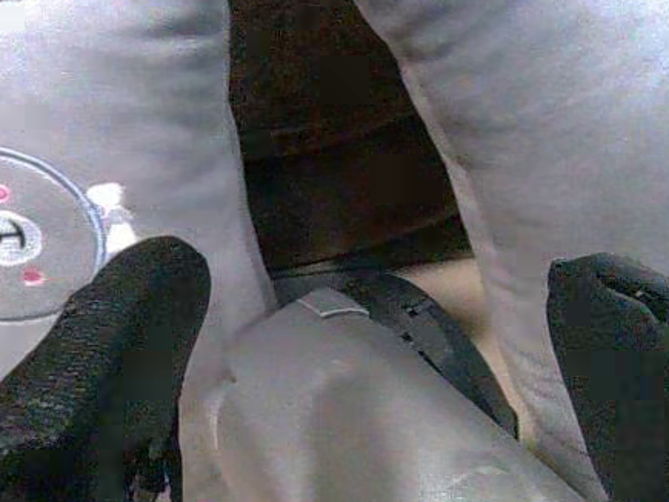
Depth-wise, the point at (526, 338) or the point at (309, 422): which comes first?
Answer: The point at (309, 422)
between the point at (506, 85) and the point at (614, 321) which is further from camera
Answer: The point at (506, 85)
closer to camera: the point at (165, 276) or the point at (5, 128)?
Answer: The point at (165, 276)
